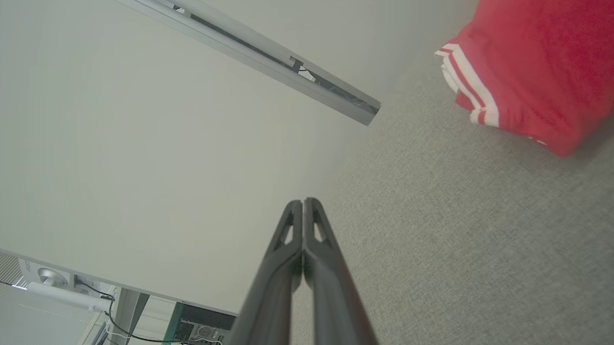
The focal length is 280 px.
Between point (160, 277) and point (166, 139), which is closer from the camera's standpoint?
point (166, 139)

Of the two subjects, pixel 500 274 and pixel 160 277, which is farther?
pixel 160 277

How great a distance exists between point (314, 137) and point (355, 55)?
0.225m

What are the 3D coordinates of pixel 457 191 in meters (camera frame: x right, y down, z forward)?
(0.114, 0.014, 0.211)

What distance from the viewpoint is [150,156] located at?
757 mm

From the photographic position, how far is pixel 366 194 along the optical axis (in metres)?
0.329

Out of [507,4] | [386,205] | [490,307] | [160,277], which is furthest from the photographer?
[160,277]

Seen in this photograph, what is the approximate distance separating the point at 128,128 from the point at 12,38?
1.016 ft

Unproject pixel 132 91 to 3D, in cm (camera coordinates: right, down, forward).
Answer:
(-43.1, -19.9, 67.6)

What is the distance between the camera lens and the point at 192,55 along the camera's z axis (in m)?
0.648

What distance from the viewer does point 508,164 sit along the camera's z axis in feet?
0.600

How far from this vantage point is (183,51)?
64.3 centimetres

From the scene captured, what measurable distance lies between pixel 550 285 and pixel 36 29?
0.949 metres

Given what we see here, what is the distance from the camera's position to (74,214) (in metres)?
0.825

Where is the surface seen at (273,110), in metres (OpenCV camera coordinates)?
(-0.088, -0.159, 0.718)

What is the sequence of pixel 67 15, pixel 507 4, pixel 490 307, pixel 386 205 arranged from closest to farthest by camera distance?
pixel 490 307, pixel 507 4, pixel 386 205, pixel 67 15

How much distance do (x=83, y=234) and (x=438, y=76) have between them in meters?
1.072

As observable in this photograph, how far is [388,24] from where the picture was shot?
636 mm

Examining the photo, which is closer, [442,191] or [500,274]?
[500,274]

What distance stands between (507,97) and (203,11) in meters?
0.637

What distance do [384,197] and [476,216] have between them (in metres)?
0.111

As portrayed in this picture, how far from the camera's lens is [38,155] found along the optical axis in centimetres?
73.1

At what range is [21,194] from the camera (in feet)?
2.574
